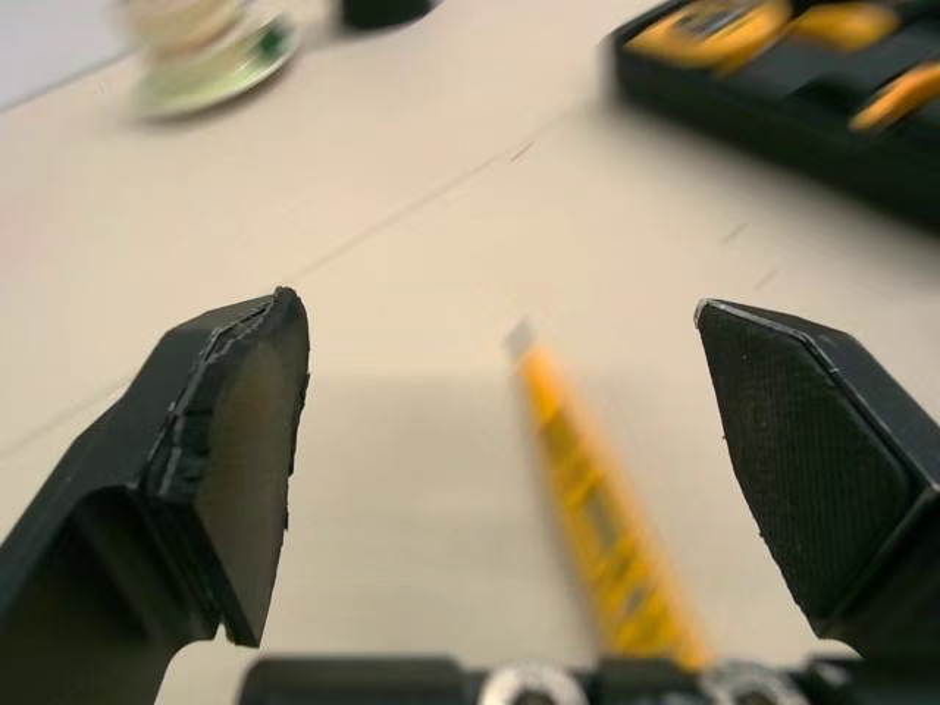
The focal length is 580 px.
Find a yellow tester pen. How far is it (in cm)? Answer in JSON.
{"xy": [641, 610], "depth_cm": 13.6}
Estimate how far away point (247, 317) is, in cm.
7.7
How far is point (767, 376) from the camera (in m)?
0.077
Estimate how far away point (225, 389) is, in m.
0.062
